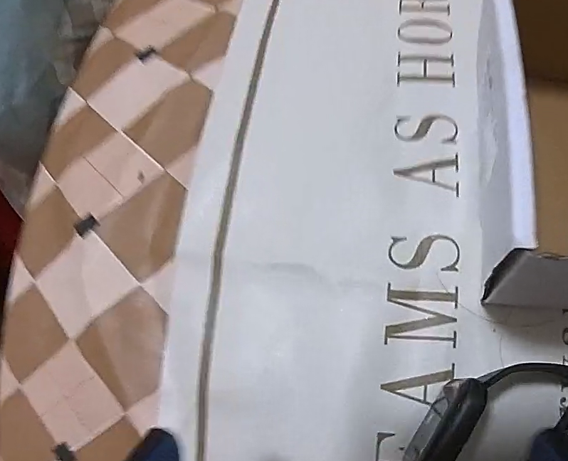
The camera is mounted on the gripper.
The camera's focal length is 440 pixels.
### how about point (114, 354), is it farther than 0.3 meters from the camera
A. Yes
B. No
B.

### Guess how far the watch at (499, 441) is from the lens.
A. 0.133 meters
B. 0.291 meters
A.

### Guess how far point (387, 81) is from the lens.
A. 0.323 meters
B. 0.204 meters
B.

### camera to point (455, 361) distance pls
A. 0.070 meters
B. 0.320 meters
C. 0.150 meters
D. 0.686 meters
C.

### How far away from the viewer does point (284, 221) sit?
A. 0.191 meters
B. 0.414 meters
A.

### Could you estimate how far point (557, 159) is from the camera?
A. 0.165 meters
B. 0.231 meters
A.

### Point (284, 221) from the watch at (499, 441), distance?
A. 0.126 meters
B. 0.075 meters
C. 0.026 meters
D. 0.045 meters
A.

